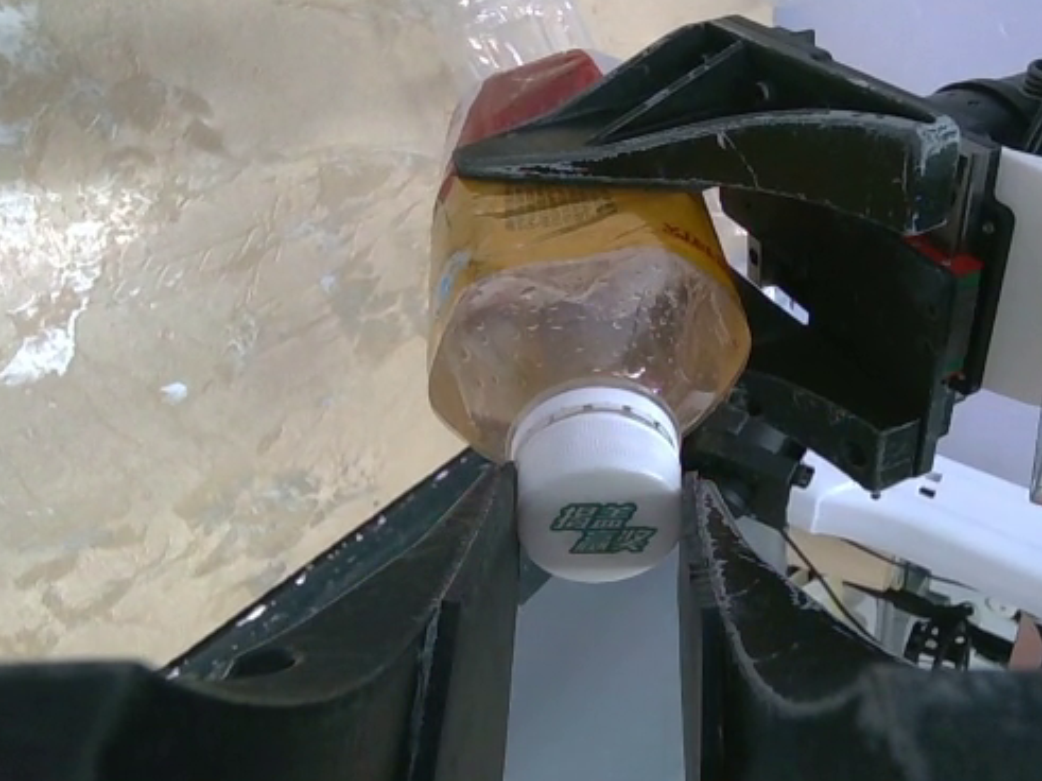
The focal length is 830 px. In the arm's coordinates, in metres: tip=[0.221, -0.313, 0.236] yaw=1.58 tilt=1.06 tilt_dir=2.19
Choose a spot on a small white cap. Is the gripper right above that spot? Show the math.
Small white cap: pixel (593, 448)
Where the gripper would land: (43, 294)
Offset right in the image ~ -0.011 m (as if seen from straight overhead; perspective puts the point's pixel right of the landing spot)
Offset up in the image ~ 0.013 m (as if seen from straight overhead; perspective puts the point's pixel below the landing spot)
Image right, in the arm's axes = (cos(yaw), sin(yaw)) = (cos(1.58), sin(1.58)) = (-0.009, 1.000)
Image up, in the arm's axes = (-sin(yaw), cos(yaw)) = (-1.000, -0.009)
Move = offset right * image right + offset up * image up = -0.011 * (-0.009, 1.000) + 0.013 * (-1.000, -0.009) = (-0.013, -0.011) m
Goal = tip + move = (0.221, -0.313) + (-0.013, -0.011) = (0.208, -0.324) m
Distance to move = sqrt((-0.013)**2 + (-0.011)**2) = 0.017 m
Lined up (within 0.02 m)? 0.017 < 0.02, so yes
